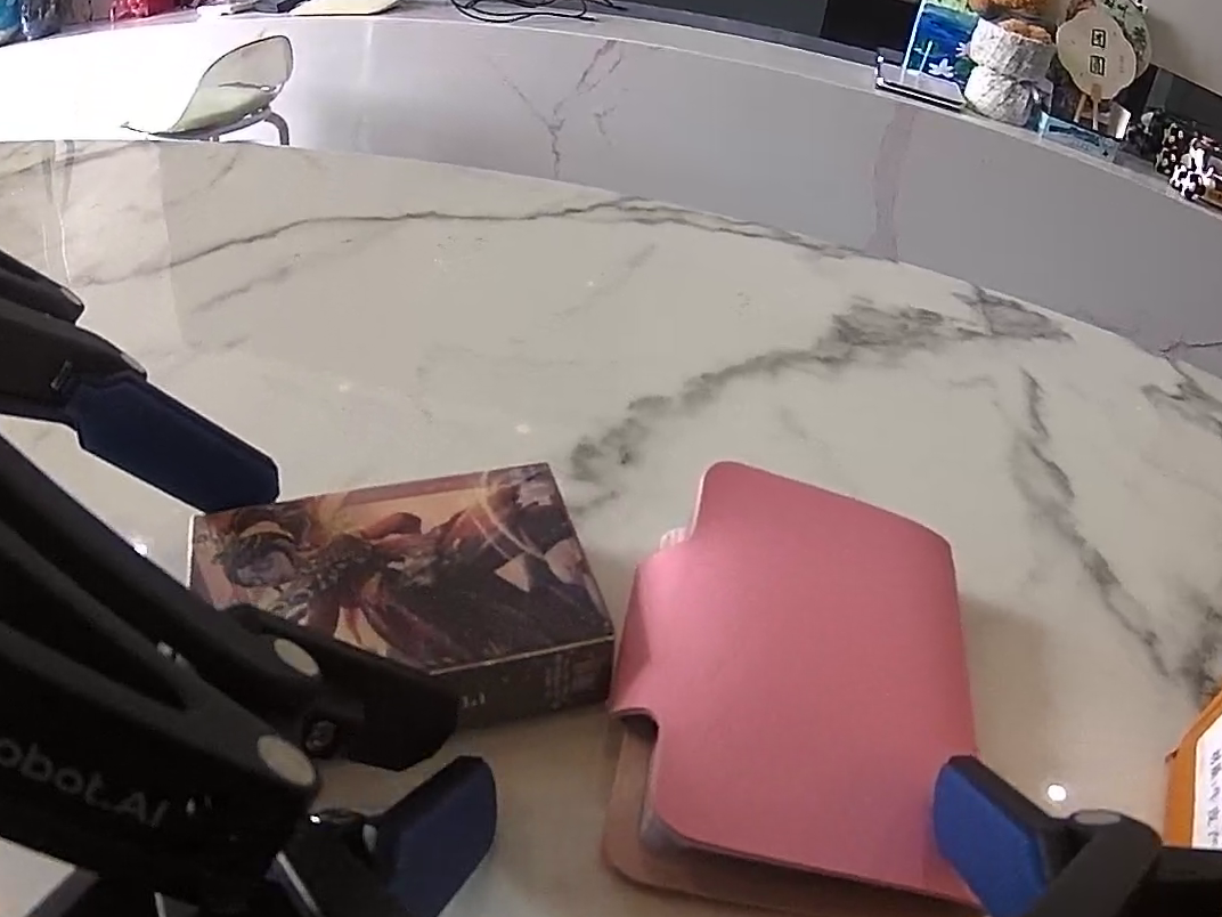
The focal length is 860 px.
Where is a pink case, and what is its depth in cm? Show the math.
Location: (792, 652)
Endpoints: (621, 635), (970, 709)
Span in the image = sqrt((970 - 621)**2 + (709 - 635)**2) = 357 px
True span ~ 7.6 cm
Depth = focal length * true span / span in the image = 860 * 7.6 / 357 = 18.3 cm
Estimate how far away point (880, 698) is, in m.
0.171
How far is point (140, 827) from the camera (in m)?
0.063
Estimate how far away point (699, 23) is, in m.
1.333
